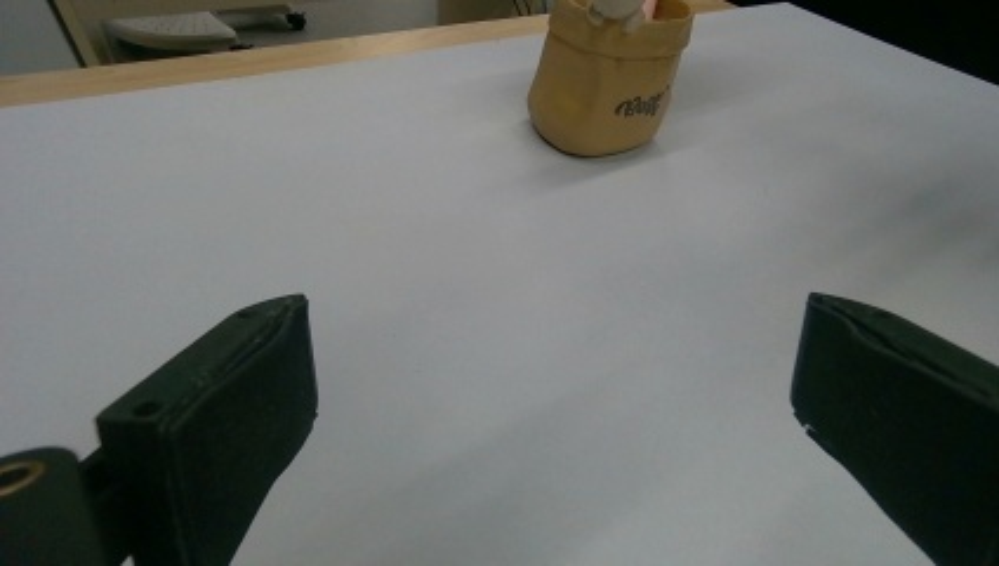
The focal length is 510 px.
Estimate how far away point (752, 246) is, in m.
0.260
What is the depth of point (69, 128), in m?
0.275
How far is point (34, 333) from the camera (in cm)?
18.2
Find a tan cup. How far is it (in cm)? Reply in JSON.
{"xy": [597, 100], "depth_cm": 27.7}
